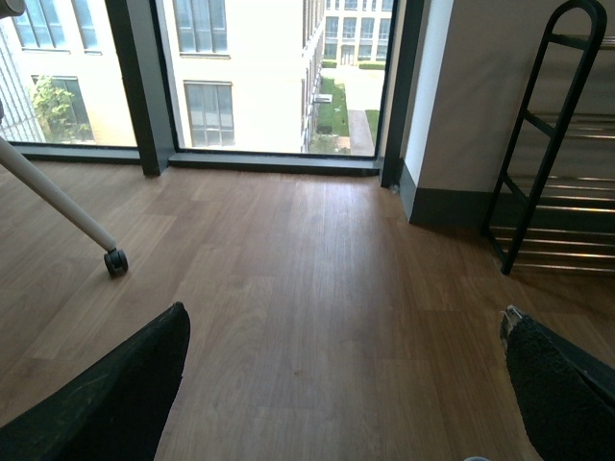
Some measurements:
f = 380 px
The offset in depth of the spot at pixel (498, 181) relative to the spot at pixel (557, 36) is 0.29 metres.
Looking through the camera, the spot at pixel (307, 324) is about 0.75 metres away.
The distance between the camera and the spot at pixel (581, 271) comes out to 0.90 metres.
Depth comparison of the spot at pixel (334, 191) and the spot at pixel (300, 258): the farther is the spot at pixel (334, 191).
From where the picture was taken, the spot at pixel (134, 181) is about 1.34 metres away.
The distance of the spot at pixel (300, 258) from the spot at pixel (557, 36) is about 0.69 metres.
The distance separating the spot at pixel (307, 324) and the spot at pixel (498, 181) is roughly 0.64 metres.
